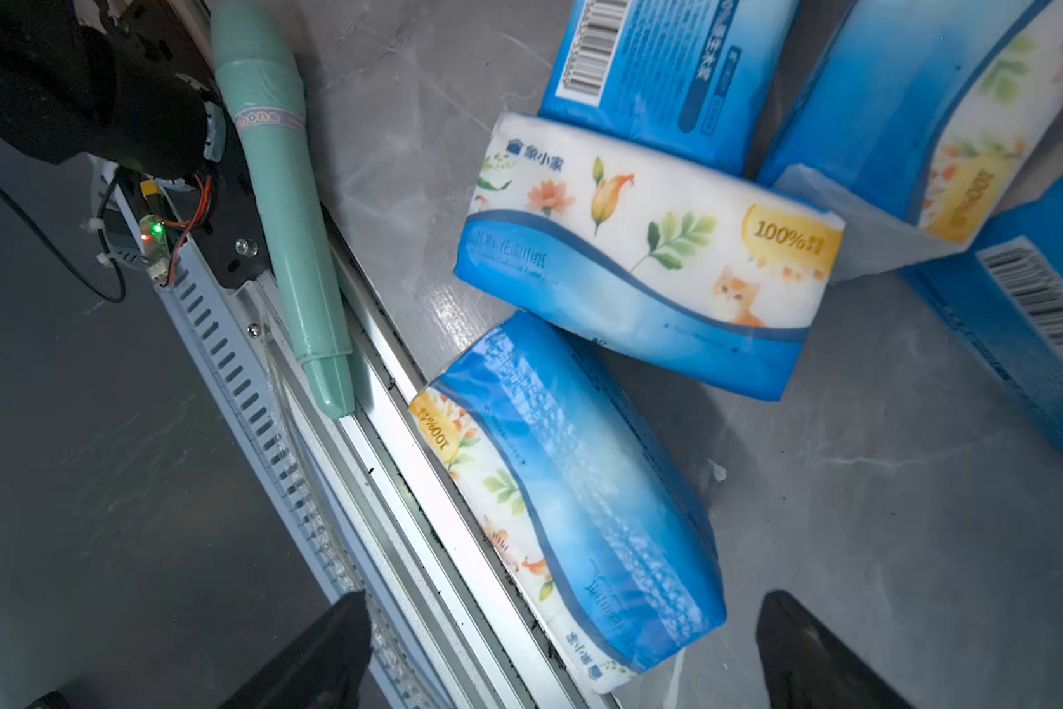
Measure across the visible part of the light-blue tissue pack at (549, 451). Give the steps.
True size ≈ 13.1 cm
Opposite edges: (479, 340), (677, 652)
Size in the image = √((677 − 479)² + (652 − 340)²) = 370 px
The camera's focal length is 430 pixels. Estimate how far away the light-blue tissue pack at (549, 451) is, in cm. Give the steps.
Distance from the camera = focal length × true size / size in the image = 430 × 13.1 / 370 = 15.2 cm
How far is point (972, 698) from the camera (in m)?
0.219
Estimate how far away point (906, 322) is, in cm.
21.9
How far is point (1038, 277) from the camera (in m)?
0.141
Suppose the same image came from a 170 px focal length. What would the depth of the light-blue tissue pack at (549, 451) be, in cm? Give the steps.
Distance from the camera = focal length × true size / size in the image = 170 × 13.1 / 370 = 6.0 cm
